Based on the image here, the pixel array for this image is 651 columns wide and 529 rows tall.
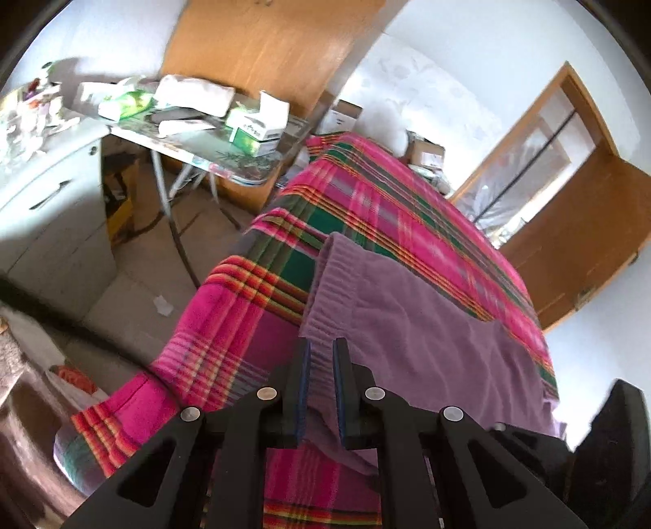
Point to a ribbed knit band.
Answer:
[325, 285]

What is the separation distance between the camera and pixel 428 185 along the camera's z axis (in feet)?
2.030

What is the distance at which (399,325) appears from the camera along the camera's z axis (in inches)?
7.36

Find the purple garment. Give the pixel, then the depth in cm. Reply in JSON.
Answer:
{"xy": [427, 325], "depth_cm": 21.4}

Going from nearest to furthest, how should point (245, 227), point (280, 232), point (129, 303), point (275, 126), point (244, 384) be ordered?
point (244, 384) < point (280, 232) < point (275, 126) < point (129, 303) < point (245, 227)

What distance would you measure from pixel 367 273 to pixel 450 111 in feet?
5.017

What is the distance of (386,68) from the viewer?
1023 mm

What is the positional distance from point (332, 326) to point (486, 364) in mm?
203

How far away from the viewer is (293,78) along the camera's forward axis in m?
0.733

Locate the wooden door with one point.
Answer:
[570, 243]

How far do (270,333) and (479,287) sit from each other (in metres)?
0.387

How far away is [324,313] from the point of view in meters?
0.159

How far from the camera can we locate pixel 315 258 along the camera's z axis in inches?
8.72

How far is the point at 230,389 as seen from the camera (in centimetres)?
12.2

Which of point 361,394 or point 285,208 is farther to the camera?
point 285,208

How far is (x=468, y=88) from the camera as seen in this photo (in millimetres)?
961

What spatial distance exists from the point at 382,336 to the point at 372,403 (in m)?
0.103

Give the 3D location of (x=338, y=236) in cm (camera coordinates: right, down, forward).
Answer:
(1.1, -3.5, 20.0)

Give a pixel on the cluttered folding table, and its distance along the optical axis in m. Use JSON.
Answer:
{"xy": [228, 159], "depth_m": 0.464}

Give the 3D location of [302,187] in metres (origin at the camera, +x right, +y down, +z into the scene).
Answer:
(-0.027, -0.109, 0.279)

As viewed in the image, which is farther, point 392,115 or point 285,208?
point 392,115
